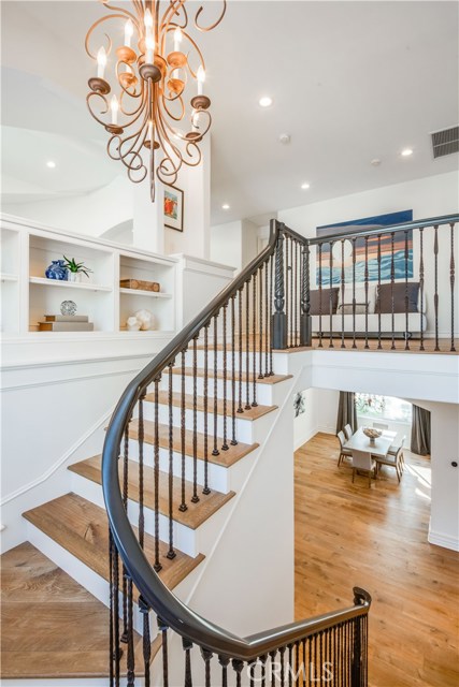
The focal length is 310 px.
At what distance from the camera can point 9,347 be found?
1883mm

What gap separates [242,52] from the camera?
2.70 meters

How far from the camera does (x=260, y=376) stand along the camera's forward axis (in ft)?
7.59

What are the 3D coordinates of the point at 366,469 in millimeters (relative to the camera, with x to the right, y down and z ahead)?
(2788, 2579, 6371)

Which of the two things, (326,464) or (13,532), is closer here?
(13,532)

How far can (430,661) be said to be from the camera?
112 inches

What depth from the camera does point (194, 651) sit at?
1496 mm

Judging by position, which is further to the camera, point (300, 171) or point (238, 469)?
point (300, 171)

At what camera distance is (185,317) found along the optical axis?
3191 millimetres

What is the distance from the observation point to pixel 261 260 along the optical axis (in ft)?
7.31

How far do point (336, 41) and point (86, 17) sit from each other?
201cm

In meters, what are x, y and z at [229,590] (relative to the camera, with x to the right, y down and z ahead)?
(0.00, 1.39, 1.75)

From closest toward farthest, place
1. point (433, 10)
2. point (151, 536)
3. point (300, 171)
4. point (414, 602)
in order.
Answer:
point (151, 536), point (433, 10), point (414, 602), point (300, 171)

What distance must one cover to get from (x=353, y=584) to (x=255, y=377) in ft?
10.8

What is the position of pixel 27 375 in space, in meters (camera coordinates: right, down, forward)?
(-1.26, 0.20, 1.95)

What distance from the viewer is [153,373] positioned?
1.37 meters

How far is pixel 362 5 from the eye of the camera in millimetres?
2340

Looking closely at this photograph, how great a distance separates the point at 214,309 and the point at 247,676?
7.25 feet

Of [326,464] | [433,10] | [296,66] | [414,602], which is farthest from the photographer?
[326,464]

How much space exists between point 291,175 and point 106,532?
16.9 ft

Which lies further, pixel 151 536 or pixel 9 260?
pixel 9 260

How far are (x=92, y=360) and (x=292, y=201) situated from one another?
5107 mm

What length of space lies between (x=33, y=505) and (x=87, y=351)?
1.04 meters
